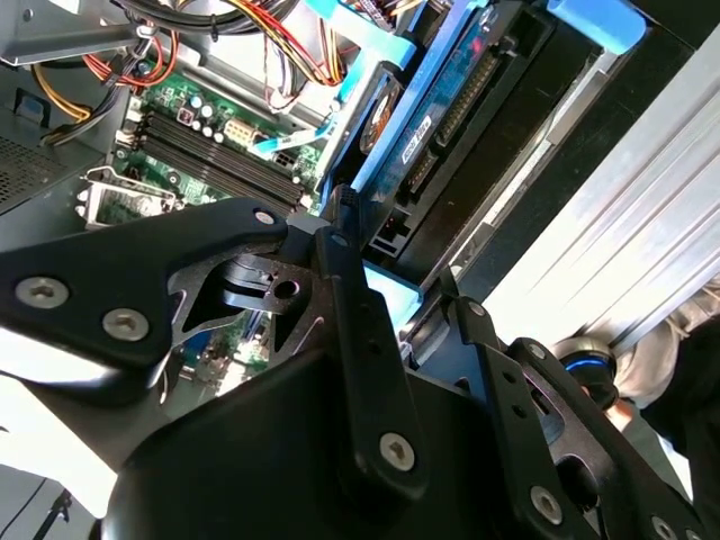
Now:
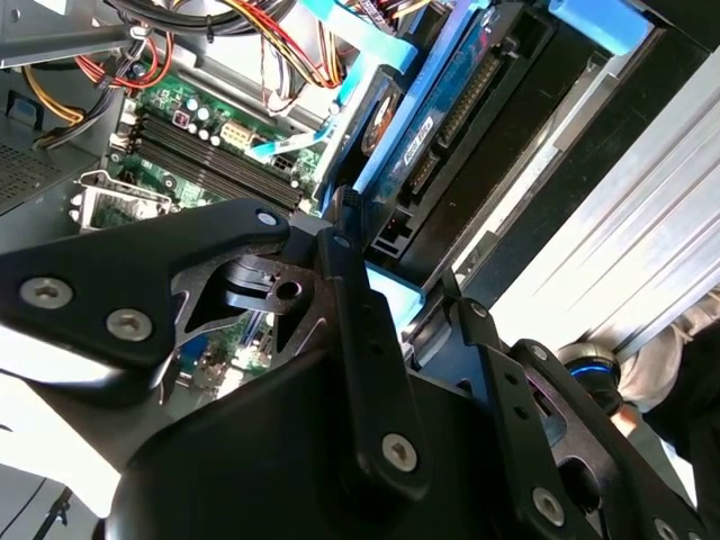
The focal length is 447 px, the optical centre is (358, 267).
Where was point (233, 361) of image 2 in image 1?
[235, 355]
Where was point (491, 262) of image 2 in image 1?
[486, 253]
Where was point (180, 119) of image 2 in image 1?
[184, 117]
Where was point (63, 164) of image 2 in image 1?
[69, 161]
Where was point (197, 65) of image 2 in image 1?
[201, 64]
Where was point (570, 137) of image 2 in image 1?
[563, 132]
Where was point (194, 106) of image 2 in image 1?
[198, 103]
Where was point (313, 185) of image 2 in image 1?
[314, 181]
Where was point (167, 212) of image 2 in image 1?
[171, 207]
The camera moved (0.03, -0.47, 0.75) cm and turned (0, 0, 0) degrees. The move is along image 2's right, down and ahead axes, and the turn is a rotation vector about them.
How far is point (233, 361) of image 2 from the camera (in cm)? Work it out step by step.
Same point in image 1: (235, 355)
Lens distortion: small
Corrected for the turn = (235, 355) rotated by (0, 0, 0) degrees = (235, 355)
Disparity in y = 355 − 361 = -6 px, too small to triangulate
Depth by eye ≈ 45.8 cm
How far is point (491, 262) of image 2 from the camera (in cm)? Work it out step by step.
Same point in image 1: (486, 253)
Lens distortion: small
Corrected for the turn = (486, 253) rotated by (0, 0, 0) degrees = (486, 253)
Disparity in y = 253 − 262 = -9 px, too small to triangulate
Depth by eye ≈ 20.4 cm
